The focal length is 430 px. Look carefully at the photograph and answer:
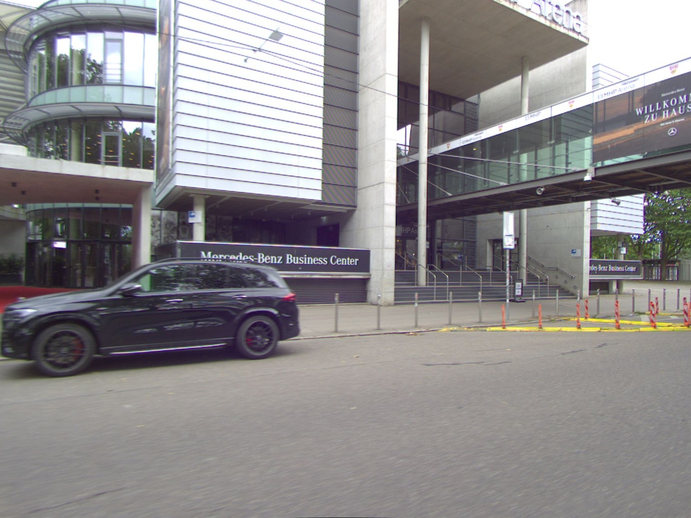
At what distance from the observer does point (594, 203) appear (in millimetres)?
27921

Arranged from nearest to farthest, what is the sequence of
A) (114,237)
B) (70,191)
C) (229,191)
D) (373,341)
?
(373,341)
(229,191)
(70,191)
(114,237)

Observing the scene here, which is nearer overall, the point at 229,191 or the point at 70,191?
the point at 229,191

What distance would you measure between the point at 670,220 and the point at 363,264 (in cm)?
5423

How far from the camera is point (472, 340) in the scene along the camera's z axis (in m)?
9.75

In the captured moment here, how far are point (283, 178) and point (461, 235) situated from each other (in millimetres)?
18704

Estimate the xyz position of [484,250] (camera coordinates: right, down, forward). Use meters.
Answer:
(10.36, -0.59, 31.67)

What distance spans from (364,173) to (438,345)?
38.8ft

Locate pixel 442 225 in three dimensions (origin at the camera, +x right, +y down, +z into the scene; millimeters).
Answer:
(8105, -2643, 35568)

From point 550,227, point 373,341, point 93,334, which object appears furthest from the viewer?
point 550,227

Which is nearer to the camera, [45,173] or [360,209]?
[45,173]

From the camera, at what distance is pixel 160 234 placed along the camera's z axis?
2156cm

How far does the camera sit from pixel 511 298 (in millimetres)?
21745

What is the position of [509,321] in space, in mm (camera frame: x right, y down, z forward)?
(5365, 1973, 13916)

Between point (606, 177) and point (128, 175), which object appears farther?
point (606, 177)

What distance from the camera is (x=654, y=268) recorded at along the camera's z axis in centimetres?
7236

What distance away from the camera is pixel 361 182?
19.4 metres

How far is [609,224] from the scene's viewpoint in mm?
28748

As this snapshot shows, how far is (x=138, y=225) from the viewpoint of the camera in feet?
49.2

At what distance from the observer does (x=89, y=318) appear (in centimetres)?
648

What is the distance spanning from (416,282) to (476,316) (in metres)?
7.21

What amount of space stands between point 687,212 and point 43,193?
2506 inches

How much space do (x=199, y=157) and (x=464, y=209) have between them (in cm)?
1728
